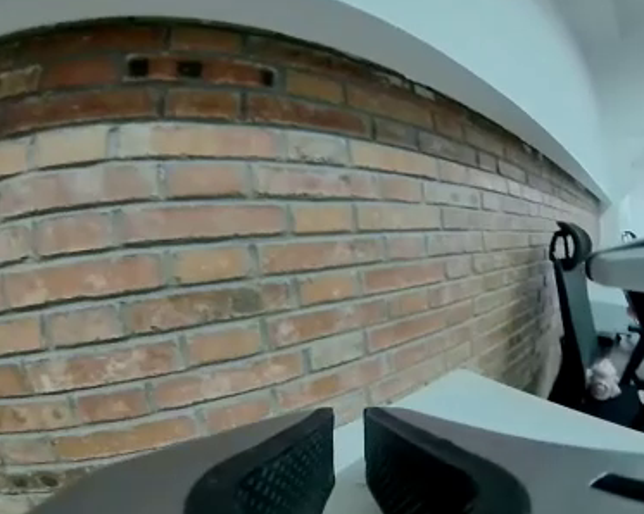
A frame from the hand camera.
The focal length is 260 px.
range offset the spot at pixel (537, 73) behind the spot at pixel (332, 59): 157 millimetres
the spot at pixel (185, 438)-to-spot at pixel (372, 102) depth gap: 150 millimetres
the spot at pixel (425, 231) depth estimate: 524 millimetres
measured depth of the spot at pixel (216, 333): 343 millimetres
